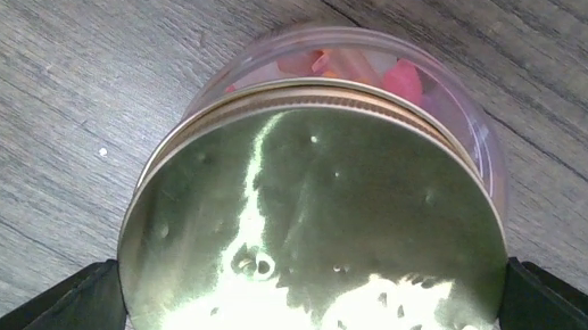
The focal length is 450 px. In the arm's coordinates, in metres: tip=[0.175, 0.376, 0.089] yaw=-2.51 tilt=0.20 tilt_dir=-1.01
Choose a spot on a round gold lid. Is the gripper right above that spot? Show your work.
Round gold lid: pixel (317, 231)
Where the gripper would land: (310, 288)
Gap right in the picture ~ 0.001 m
Gap up in the picture ~ 0.015 m
Picture right, in the arm's axes = (cos(yaw), sin(yaw)) = (cos(-2.51), sin(-2.51)) = (-0.807, -0.590)
Picture up, in the arm's axes = (-sin(yaw), cos(yaw)) = (0.590, -0.807)
Move = gap right * picture right + gap up * picture up = 0.001 * (-0.807, -0.590) + 0.015 * (0.590, -0.807) = (0.008, -0.013) m
Goal = tip + move = (0.175, 0.376) + (0.008, -0.013) = (0.183, 0.363) m
Length of the move = sqrt(0.008**2 + (-0.013)**2) = 0.015 m
Lined up (within 0.02 m)? 0.015 < 0.02, so yes
